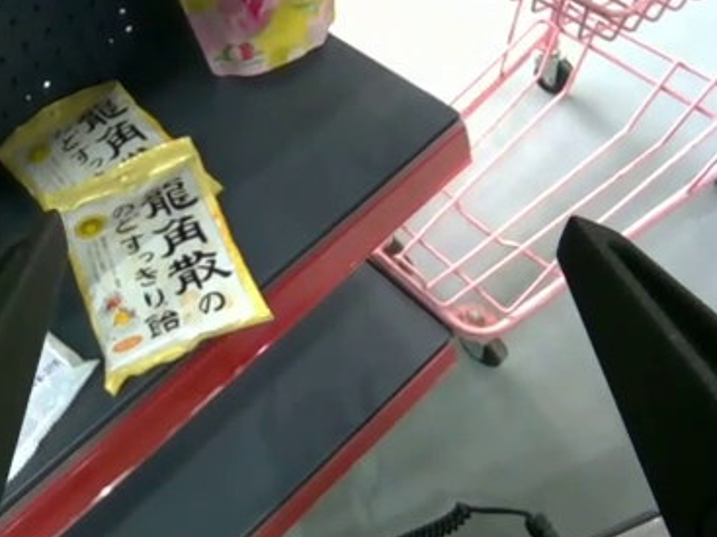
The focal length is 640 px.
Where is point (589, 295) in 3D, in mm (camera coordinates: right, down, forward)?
(41, 5, 123)

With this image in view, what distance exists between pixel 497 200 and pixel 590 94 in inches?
11.32

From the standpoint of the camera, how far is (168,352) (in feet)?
1.475

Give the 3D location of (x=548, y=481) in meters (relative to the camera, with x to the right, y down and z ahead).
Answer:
(0.252, 0.290, 0.924)

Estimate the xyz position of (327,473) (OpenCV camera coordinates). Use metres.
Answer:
(-0.043, 0.265, 0.839)

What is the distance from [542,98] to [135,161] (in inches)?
34.37

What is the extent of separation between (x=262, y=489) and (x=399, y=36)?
93.6 cm

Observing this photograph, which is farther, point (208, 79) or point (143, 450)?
point (208, 79)

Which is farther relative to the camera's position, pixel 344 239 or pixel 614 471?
pixel 614 471

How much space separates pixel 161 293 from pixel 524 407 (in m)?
0.655

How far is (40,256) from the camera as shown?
0.339 ft

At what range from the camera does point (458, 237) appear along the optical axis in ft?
3.521

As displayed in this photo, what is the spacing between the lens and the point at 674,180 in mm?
1129

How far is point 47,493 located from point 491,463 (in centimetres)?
65.2

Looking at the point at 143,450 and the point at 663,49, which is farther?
the point at 663,49

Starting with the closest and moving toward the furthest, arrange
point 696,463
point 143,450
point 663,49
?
point 696,463 → point 143,450 → point 663,49

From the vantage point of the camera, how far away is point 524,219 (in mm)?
1087

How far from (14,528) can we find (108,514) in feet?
1.290

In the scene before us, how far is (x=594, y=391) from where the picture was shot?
99.2 cm

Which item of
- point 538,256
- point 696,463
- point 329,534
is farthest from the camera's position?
point 538,256

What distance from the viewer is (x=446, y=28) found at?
1.342 metres

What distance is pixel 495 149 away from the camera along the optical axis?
115.5 centimetres

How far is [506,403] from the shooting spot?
971mm
